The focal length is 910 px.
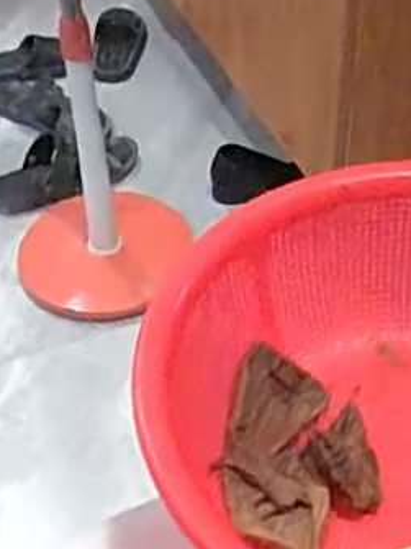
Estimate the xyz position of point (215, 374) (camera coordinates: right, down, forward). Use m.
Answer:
(0.006, 0.061, 0.558)

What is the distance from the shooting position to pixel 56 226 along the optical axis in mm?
1564

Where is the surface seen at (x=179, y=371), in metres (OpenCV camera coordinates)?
(-0.016, 0.058, 0.555)

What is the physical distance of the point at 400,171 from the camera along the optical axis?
570 mm

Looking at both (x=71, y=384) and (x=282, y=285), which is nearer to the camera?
(x=282, y=285)

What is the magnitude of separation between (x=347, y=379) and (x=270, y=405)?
66mm

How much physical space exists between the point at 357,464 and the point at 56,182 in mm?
1150

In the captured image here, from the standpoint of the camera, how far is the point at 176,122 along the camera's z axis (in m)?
1.858

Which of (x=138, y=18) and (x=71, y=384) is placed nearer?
(x=71, y=384)

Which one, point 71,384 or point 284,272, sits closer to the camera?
point 284,272

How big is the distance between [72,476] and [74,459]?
0.024 meters

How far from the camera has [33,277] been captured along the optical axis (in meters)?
1.589

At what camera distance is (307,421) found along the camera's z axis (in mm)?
550

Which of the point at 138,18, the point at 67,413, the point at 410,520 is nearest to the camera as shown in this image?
the point at 410,520

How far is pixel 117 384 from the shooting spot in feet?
4.231

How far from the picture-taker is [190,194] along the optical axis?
1.890 meters

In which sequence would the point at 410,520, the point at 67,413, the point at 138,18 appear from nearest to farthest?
the point at 410,520 → the point at 67,413 → the point at 138,18

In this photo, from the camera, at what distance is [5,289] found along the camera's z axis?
4.656 feet

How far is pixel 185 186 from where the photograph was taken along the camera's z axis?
1.885 meters

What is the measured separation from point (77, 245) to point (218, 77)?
616mm

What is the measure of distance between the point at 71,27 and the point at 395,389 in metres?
0.830

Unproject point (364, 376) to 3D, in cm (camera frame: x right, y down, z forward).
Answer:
(10.2, 6.5, 59.3)

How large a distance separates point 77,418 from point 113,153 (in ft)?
1.845
